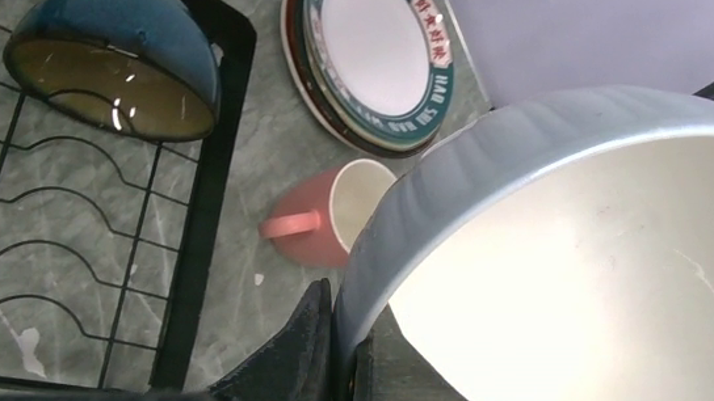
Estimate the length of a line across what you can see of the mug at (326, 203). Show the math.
Physical size ~ 9.5 cm
Edges: (294, 258), (352, 161)
Apparent size = sqrt((352 - 294)**2 + (258 - 161)**2) = 113 px
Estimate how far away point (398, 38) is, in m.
0.588
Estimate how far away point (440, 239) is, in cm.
9.4
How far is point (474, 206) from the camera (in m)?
0.092
